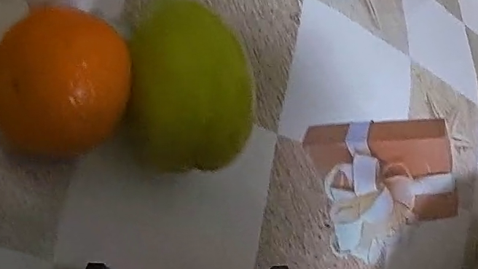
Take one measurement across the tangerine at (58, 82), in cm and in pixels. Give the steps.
Real size ≈ 3.7 cm
Opposite edges: (44, 156), (74, 9)
Apparent size = sqrt((74 - 44)^2 + (156 - 9)^2) = 150 px
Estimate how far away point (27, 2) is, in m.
0.131
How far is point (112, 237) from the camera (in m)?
0.131
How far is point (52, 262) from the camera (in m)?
0.122
